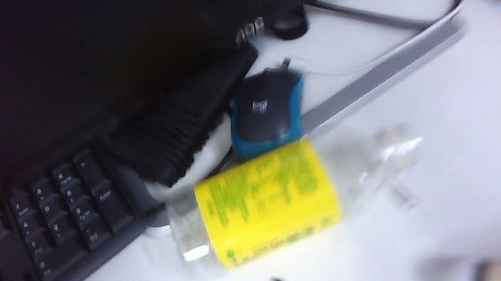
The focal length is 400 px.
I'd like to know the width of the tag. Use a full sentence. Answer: To grasp the tag, the gripper must open about 81 mm.
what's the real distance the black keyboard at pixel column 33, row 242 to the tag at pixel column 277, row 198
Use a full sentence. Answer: Measured in 3D, the distance from the black keyboard at pixel column 33, row 242 to the tag at pixel column 277, row 198 is 183 mm.
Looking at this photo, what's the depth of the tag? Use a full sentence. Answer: From the viewpoint of this photo, the tag is 246 mm away.
